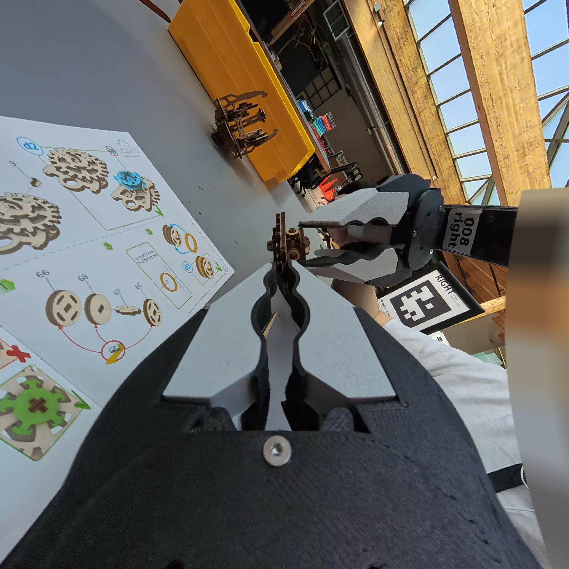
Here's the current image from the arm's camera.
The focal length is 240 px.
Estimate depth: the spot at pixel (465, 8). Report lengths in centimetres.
Somewhere near 284.5 cm.
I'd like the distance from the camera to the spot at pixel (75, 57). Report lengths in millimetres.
Estimated at 182 mm.
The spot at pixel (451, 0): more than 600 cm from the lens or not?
no
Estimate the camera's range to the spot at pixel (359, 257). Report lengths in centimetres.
The spot at pixel (359, 257) sits about 18.4 cm away.
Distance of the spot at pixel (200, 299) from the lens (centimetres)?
Looks like 18.3 cm.
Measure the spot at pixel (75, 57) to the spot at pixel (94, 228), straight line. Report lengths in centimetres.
Approximately 15.8 cm.
